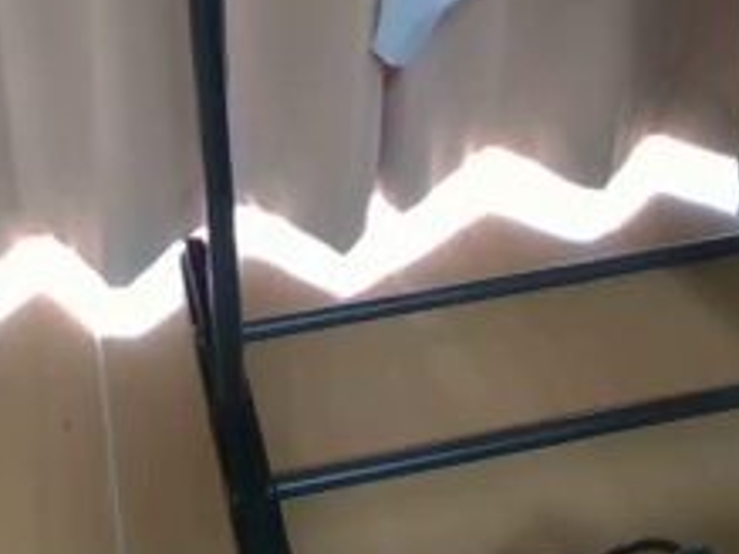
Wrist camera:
Does the gap between the lens and the surface at <609, 484> exceed 600 millimeters? Return a boolean. -> true
Is the surface at <659, 450> set back farther from the camera than the surface at <474, 187>? Return a boolean. -> false
Distance of the surface at <636, 123> from camera < 2000 millimeters? Return a boolean. -> true
Checking: how far is the surface at <275, 363> from the surface at <659, 450> (mm)? -> 320 millimeters
What's the camera's distance to the surface at <605, 5> (mm)? -> 941 millimeters
How far away from the viewer does the surface at <143, 82> sit (mm)? -> 879 millimeters
Distance from the surface at <605, 5> to the surface at <474, 187> (mm)? -> 211 millimeters
Less than 480 millimeters between the lens and the surface at <275, 363>? Return a boolean. -> false
